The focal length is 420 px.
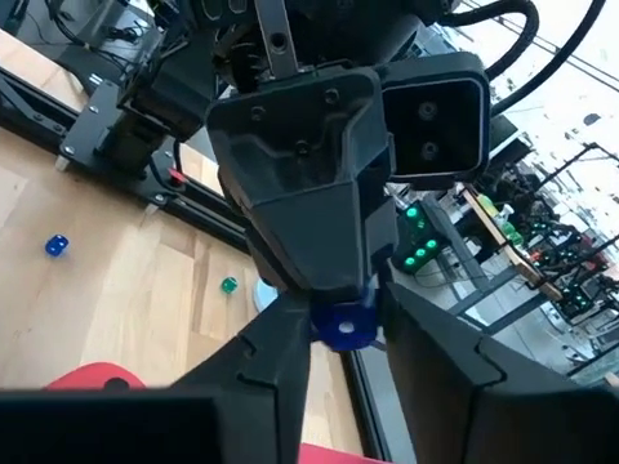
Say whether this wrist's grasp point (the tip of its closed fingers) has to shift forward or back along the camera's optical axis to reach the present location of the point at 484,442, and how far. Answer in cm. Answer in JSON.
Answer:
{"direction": "back", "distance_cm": 5.2}

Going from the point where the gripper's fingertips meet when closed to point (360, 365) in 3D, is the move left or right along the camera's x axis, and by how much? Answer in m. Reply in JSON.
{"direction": "right", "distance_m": 0.060}

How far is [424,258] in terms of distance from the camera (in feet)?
11.82

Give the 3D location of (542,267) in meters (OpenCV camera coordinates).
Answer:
(1.826, 0.277, 3.259)

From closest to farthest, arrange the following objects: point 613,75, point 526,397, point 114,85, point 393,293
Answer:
1. point 526,397
2. point 393,293
3. point 114,85
4. point 613,75

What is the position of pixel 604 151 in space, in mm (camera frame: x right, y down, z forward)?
(2685, -735, 3760)

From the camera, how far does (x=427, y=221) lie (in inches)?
141.97

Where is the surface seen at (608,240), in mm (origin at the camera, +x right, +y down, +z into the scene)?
(2541, 71, 3519)

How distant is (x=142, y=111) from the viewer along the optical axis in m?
0.45

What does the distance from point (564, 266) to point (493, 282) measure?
0.73 meters

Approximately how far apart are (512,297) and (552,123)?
201.0cm

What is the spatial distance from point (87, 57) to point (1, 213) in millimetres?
1886

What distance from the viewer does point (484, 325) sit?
3463 millimetres

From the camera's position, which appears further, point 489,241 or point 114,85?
point 489,241

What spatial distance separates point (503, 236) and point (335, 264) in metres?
3.36

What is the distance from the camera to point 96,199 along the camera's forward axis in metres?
0.46

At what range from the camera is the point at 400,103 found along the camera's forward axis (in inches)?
7.21

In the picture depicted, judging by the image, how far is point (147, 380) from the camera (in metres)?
0.36

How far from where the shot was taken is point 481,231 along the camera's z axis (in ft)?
11.40

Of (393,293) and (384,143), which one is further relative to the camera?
(384,143)

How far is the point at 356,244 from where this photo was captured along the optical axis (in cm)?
11.2

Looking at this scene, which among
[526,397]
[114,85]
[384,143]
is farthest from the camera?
[114,85]

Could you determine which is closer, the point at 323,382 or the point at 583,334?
the point at 323,382

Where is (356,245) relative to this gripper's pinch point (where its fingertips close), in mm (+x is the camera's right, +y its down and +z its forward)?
(1, -14, 2)

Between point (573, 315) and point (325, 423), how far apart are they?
4.69 meters

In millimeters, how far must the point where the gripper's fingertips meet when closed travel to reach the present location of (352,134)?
60

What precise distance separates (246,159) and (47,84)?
20.00 inches
